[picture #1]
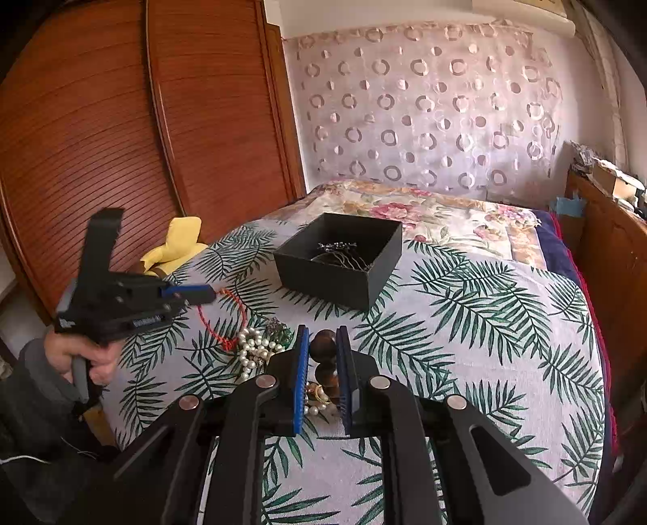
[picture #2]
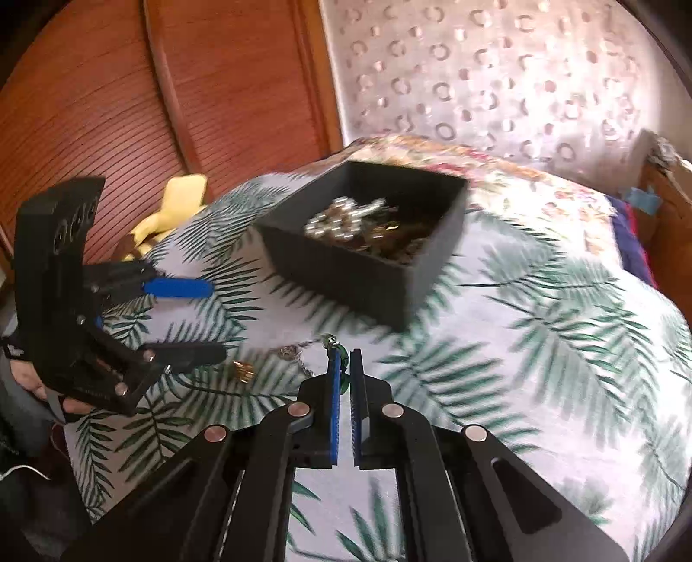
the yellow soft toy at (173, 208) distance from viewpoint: 53.4cm
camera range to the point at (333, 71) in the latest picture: 164.5cm
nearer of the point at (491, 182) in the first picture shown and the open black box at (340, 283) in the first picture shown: The open black box at (340, 283) in the first picture shown
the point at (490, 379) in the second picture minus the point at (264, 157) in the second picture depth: -85.9cm
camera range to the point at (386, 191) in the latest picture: 24.3cm
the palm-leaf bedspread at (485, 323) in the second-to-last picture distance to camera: 23.0cm
